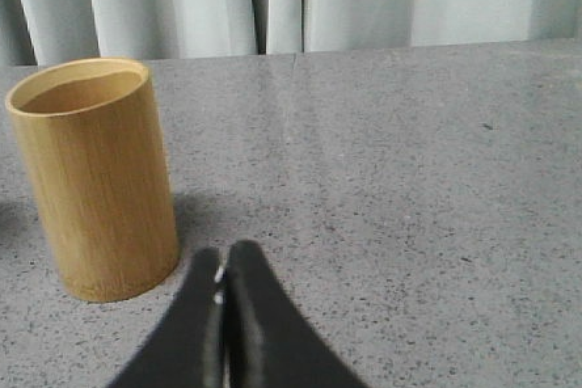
Operator: please estimate depth for the bamboo holder @ (85, 122)
In cm, please.
Robot: That's 33.5cm.
Operator: What's your best estimate of how long the bamboo holder @ (85, 122) is? In cm, please.
Robot: Estimated 14.6cm.
Operator: Check whether the bamboo holder @ (85, 122) measures more than 4cm from side to side.
Robot: Yes.
